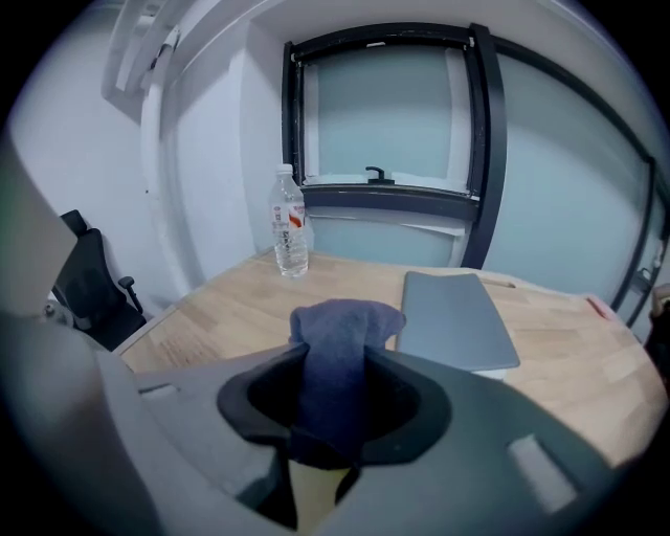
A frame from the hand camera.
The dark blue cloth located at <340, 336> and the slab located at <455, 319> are 199 mm apart.
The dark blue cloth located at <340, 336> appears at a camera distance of 91 mm.
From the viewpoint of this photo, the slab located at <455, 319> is 189 mm away.
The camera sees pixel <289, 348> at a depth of 89 mm.
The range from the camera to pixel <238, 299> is 274 mm.
